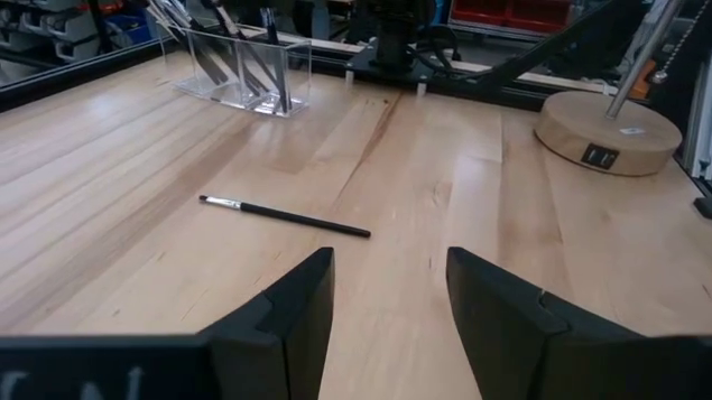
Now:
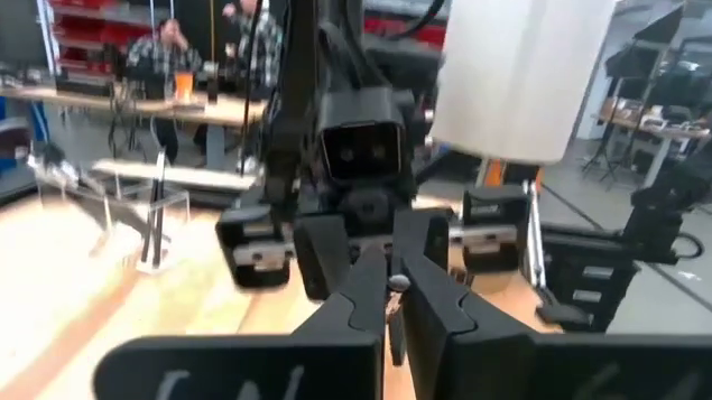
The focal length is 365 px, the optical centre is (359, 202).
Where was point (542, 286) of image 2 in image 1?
[706, 178]
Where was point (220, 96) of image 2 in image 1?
out of view
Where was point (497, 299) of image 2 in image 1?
[640, 184]
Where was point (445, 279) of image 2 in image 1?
on the gripper
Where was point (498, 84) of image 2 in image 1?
out of view
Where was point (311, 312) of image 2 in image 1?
[424, 169]
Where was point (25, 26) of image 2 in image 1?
out of view
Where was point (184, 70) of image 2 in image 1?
out of view
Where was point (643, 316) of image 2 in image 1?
out of view
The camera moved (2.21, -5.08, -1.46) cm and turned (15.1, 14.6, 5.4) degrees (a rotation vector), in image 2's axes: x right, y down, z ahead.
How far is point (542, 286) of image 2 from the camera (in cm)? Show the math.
Same point in image 1: (706, 178)
Lens distortion: small
With the camera's turn undone = (706, 178) rotated by (-15.1, -14.6, -5.4) degrees = (564, 248)
Shift in y = 248 - 286 = -38 px
Pixels from centre = 248 - 202 = 46 px
Depth = (focal length * move down - pixels from centre * move ahead) / shift = (365 * (-5.08) - 46 * (-1.46)) / (-38) = (-1854.2 - (-67.16)) / (-38) = -1787.04 / (-38) = 47.0 cm
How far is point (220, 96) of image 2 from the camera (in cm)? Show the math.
Same point in image 1: out of view, so can't triangulate
Estimated depth: about 218.6 cm
